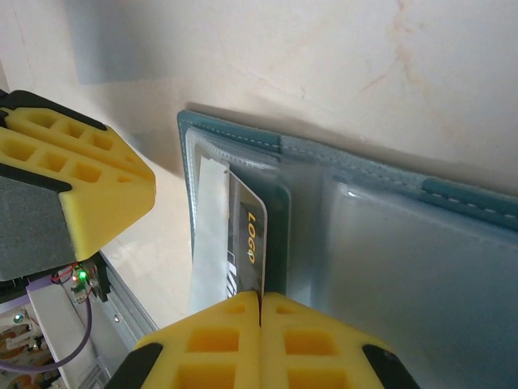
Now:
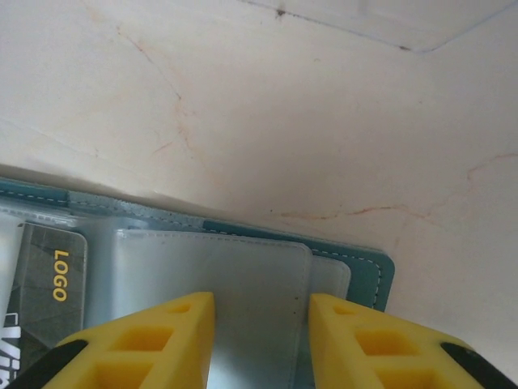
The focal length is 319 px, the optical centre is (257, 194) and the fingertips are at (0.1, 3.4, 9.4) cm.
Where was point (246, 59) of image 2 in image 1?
out of view
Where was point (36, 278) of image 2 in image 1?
[241, 231]
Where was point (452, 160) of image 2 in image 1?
out of view
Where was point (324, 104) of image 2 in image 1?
out of view
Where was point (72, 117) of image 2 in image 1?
[282, 56]
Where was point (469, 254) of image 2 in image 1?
out of view
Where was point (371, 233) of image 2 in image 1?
out of view
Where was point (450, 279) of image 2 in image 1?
out of view
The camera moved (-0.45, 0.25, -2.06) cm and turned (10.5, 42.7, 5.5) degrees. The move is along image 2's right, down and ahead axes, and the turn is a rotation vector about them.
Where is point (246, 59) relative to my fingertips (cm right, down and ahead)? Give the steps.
Same point in image 1: out of view, so can't triangulate
Depth by eye ≈ 8.8 cm
Right of the camera = (x − centre x) × depth ÷ focal length = (246 − 257) × 8.8 ÷ 319 = -0.3 cm
Down from the camera = (y − centre y) × depth ÷ focal length = (59 − 194) × 8.8 ÷ 319 = -3.7 cm
From the fingertips = (right, down, depth) − fingertips = (-0.3, -3.7, 8.8) − (0.1, 3.4, 9.4) = (-0.4, -7.1, -0.6) cm
Is that point where the fingertips would close? no
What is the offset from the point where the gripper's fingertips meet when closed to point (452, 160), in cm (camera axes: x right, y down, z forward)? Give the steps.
Same point in image 1: out of view, so can't triangulate
Depth by eye ≈ 8.8 cm
Right of the camera = (x − centre x) × depth ÷ focal length = (452 − 257) × 8.8 ÷ 319 = 5.4 cm
Down from the camera = (y − centre y) × depth ÷ focal length = (160 − 194) × 8.8 ÷ 319 = -0.9 cm
From the fingertips = (right, down, depth) − fingertips = (5.4, -0.9, 8.8) − (0.1, 3.4, 9.4) = (5.3, -4.3, -0.6) cm
Is that point where the fingertips would close? no
